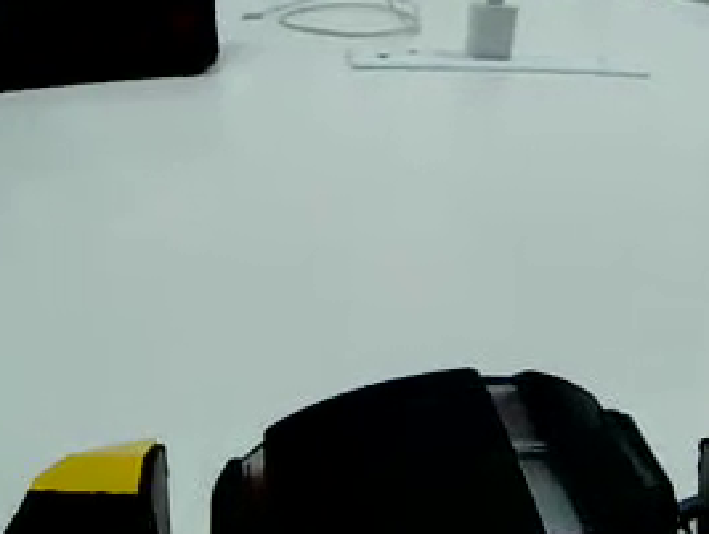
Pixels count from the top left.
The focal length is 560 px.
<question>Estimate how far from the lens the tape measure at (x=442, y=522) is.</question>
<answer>0.068 meters</answer>
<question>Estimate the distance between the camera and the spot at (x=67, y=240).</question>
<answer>0.250 meters</answer>
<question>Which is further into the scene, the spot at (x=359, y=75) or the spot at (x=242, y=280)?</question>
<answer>the spot at (x=359, y=75)</answer>
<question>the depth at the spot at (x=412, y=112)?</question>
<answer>0.379 meters</answer>
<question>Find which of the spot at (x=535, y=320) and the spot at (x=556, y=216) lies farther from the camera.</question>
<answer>the spot at (x=556, y=216)</answer>
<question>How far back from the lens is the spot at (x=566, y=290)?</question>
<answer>0.229 meters</answer>
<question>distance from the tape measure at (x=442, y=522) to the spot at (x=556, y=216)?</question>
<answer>0.234 meters</answer>
